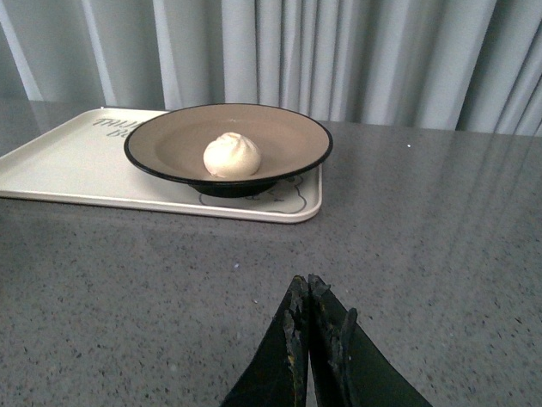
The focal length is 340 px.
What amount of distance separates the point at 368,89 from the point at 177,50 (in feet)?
1.055

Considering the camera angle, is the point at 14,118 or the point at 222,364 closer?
the point at 222,364

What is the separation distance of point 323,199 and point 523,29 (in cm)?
39.3

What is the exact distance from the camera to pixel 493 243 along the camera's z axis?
31.3 centimetres

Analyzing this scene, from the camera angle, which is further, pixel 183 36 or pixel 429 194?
pixel 183 36

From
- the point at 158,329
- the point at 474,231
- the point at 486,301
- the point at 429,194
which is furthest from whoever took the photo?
the point at 429,194

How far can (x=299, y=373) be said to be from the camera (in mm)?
63

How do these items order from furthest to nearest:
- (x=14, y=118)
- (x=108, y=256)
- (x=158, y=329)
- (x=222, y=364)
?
(x=14, y=118), (x=108, y=256), (x=158, y=329), (x=222, y=364)

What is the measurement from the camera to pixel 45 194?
347 mm

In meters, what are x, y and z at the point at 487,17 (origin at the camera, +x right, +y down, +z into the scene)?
(0.302, -0.259, 0.475)

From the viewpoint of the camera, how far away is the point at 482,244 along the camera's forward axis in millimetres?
310

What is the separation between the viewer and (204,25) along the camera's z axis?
551 millimetres

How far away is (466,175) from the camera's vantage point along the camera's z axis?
0.434 m

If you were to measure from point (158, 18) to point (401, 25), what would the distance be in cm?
36.7

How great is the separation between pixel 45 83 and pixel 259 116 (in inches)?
17.93

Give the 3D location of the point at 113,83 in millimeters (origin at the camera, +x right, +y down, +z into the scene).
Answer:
(-280, -213, 607)

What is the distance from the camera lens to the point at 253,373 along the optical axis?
6.3 cm

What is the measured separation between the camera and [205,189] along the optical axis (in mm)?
361

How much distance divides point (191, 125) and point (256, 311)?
286mm

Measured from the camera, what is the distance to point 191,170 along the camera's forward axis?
1.227 feet

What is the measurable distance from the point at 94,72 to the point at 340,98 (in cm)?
46.0

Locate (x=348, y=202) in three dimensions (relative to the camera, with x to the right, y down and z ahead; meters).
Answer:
(0.083, -0.001, 0.367)
